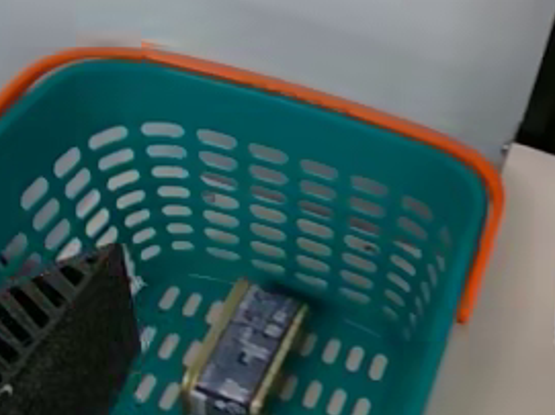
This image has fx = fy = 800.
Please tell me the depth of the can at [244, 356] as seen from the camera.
~0.519 meters
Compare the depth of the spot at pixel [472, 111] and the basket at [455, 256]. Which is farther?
the spot at pixel [472, 111]
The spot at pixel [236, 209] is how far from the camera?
~0.566 meters
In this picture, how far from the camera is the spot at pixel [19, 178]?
~0.463 meters
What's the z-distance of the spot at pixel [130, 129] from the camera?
~0.526 meters
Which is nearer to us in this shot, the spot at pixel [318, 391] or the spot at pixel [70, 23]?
the spot at pixel [318, 391]
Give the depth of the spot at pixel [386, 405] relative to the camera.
~0.548 meters
